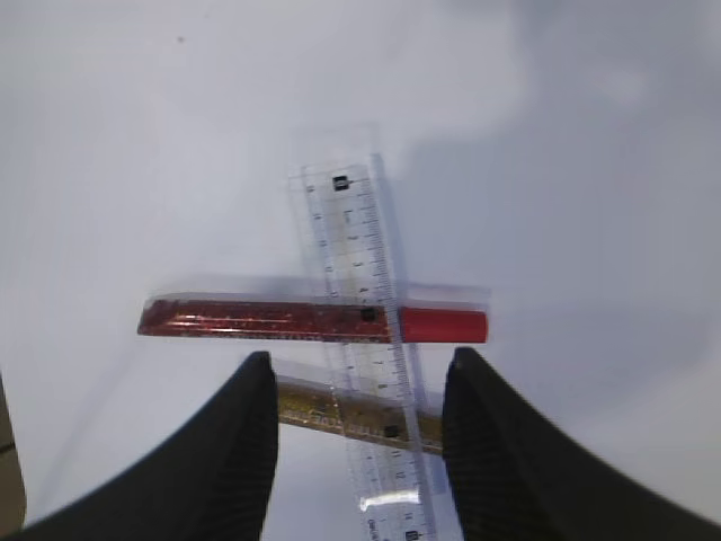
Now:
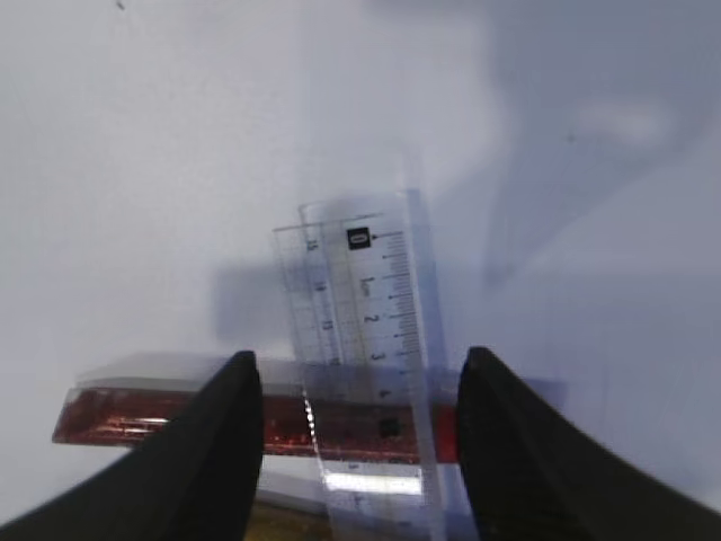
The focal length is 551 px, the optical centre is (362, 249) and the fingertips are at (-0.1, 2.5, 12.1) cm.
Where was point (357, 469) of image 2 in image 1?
[348, 346]
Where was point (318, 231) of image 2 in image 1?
[313, 179]
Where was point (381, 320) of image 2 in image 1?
[358, 239]
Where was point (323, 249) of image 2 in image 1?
[318, 191]
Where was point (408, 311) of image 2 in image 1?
[376, 232]
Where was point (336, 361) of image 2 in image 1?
[330, 267]
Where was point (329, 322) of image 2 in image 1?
[324, 241]
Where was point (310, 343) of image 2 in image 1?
[312, 255]
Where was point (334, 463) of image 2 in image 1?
[331, 344]
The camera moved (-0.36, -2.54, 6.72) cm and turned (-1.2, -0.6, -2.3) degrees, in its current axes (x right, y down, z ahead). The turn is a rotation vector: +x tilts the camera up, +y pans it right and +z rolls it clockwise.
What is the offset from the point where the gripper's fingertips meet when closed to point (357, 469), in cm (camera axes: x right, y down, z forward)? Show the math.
Same point in image 1: (348, 346)
Lens distortion: small
With the camera's turn undone = (348, 346) rotated by (1.2, 0.6, 2.3) degrees = (350, 334)
Shift in y = 334 - 469 = -135 px
Pixels from centre = 334 - 249 = 85 px
Depth = (focal length * move down - pixels from centre * move ahead) / shift = (551 * (-2.54) - 85 * 6.72) / (-135) = (-1399.54 - 571.2) / (-135) = -1970.74 / (-135) = 14.6 cm
Right of the camera = (x - centre x) * depth / focal length = (357 - 362) * 14.6 / 551 = -0.1 cm
Down from the camera = (y - centre y) * depth / focal length = (469 - 249) * 14.6 / 551 = 5.8 cm
Offset = (right, down, depth) - fingertips = (-0.1, 5.8, 14.6) - (-0.1, 2.5, 12.1) = (0.0, 3.3, 2.5) cm
Is that point where the fingertips would close? no
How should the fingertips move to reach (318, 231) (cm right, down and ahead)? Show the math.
Same point in image 1: (313, 179)
Lens distortion: small
With the camera's turn undone = (313, 179) rotated by (1.2, 0.6, 2.3) degrees = (322, 166)
Shift in y = 166 - 231 = -65 px
Pixels from centre = 166 - 249 = -83 px
Depth = (focal length * move down - pixels from centre * move ahead) / shift = (551 * (-2.54) - (-83) * 6.72) / (-65) = (-1399.54 - (-557.76)) / (-65) = -841.78 / (-65) = 13.0 cm
Right of the camera = (x - centre x) * depth / focal length = (318 - 362) * 13.0 / 551 = -1.0 cm
Down from the camera = (y - centre y) * depth / focal length = (231 - 249) * 13.0 / 551 = -0.4 cm
Offset = (right, down, depth) - fingertips = (-1.0, -0.4, 13.0) - (-0.1, 2.5, 12.1) = (-0.9, -2.9, 0.9) cm
Is that point where the fingertips would close? no
